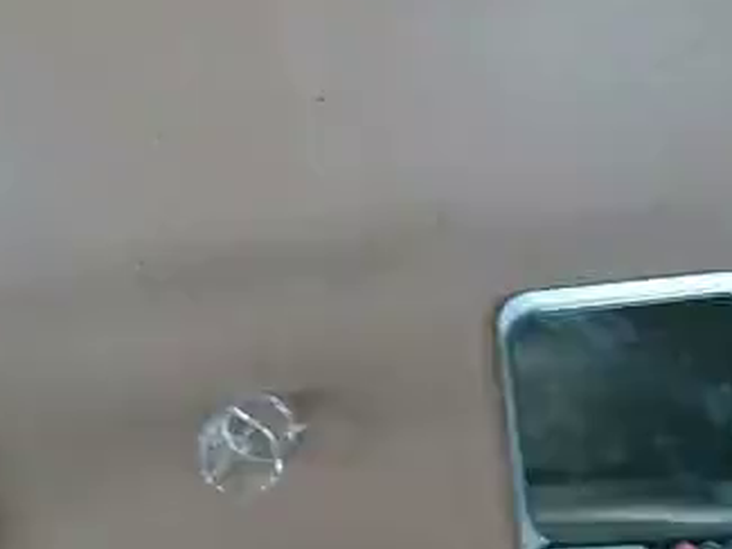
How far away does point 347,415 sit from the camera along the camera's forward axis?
55.0 centimetres

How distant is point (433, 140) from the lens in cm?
51.5

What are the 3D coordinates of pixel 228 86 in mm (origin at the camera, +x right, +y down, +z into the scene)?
(-84, -114, 524)

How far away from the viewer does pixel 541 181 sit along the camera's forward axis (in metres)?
0.510

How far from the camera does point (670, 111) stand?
494 mm

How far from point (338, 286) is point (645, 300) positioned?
0.178 m

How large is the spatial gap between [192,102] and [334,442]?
230 millimetres

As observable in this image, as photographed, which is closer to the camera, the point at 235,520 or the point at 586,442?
the point at 586,442

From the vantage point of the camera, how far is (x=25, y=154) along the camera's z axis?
0.548 metres

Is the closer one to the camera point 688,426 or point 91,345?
point 688,426

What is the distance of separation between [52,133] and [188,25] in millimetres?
112

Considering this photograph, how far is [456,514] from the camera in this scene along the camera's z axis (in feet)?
1.805

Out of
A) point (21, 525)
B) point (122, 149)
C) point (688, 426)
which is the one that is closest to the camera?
point (688, 426)

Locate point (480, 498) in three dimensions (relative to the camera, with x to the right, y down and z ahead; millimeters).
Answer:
(71, 140, 546)

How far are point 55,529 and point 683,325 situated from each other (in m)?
0.428

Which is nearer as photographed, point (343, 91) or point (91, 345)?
point (343, 91)

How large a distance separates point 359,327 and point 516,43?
191 millimetres

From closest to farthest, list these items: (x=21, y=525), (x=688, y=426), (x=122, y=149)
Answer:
1. (x=688, y=426)
2. (x=122, y=149)
3. (x=21, y=525)

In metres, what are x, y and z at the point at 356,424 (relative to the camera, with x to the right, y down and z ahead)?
(-0.006, 0.094, 0.549)

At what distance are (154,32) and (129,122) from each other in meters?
0.057

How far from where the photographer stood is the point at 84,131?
1.774 ft

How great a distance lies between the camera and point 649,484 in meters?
0.506

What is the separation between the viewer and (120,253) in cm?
55.1
